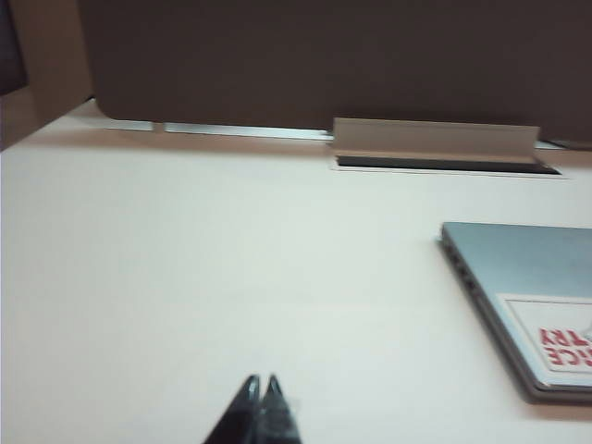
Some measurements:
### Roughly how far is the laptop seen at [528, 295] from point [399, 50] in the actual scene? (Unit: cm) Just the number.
48.7

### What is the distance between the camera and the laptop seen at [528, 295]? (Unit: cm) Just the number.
36.2

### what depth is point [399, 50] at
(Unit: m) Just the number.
0.700

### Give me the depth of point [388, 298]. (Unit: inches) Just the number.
15.0

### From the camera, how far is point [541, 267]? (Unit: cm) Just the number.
40.1

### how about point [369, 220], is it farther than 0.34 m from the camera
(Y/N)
Y.

